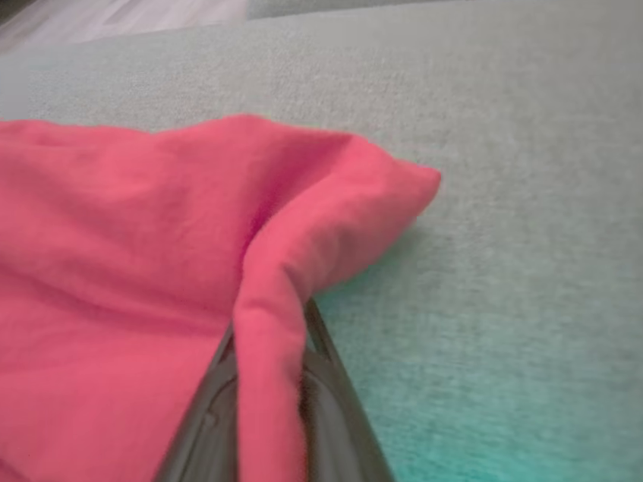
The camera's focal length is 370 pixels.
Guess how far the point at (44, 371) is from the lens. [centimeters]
about 8.4 centimeters
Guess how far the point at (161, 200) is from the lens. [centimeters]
about 9.8 centimeters
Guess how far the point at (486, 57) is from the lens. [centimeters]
about 19.1 centimeters
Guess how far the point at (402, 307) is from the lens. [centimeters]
about 10.8 centimeters
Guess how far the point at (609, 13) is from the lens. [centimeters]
about 22.1 centimeters
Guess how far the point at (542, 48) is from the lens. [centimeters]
about 19.4 centimeters
